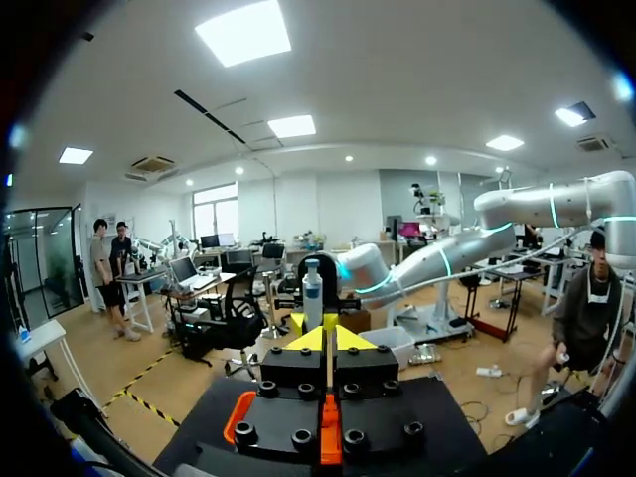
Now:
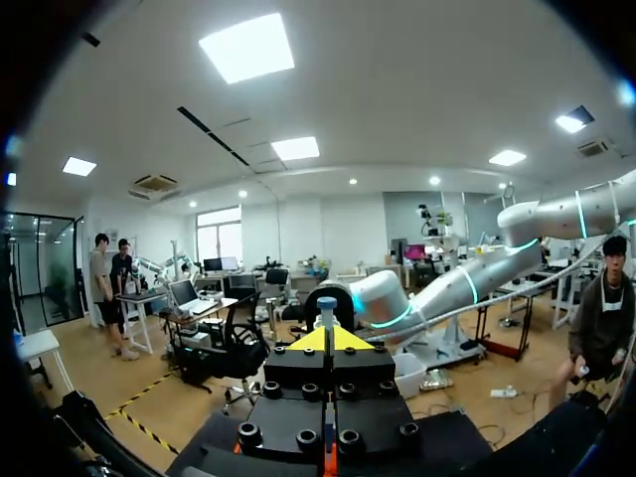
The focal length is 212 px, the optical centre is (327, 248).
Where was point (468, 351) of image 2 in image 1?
[457, 328]
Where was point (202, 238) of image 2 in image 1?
[199, 216]
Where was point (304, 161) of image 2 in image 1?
[300, 138]
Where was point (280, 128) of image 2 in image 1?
[277, 108]
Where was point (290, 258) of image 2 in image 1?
[286, 233]
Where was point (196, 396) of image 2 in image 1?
[197, 370]
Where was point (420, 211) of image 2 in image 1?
[413, 189]
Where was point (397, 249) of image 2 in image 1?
[391, 226]
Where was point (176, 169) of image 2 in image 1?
[173, 150]
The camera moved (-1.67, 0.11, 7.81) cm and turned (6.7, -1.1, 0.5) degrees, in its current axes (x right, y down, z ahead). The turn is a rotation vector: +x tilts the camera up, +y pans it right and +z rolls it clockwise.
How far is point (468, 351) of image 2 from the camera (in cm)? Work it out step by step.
In image 1: (457, 328)
Lens distortion: too large to triangulate
Depth: about 157.9 cm
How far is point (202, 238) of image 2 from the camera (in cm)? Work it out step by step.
In image 1: (199, 216)
Lens distortion: too large to triangulate
Depth: about 520.2 cm
